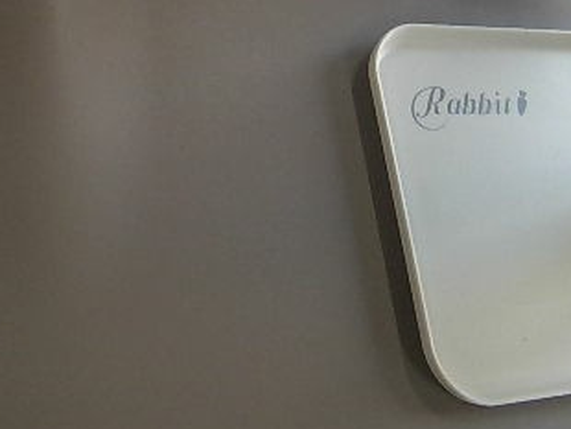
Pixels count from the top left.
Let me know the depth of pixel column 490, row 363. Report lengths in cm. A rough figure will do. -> 49 centimetres.
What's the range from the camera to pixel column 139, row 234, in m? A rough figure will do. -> 0.42 metres.
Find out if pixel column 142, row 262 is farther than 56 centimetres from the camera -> No.
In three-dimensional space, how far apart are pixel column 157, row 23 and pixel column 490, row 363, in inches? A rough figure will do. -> 10 inches.
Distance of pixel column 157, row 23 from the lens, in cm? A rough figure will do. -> 46 centimetres.
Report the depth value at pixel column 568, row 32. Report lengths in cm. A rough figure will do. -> 58 centimetres.
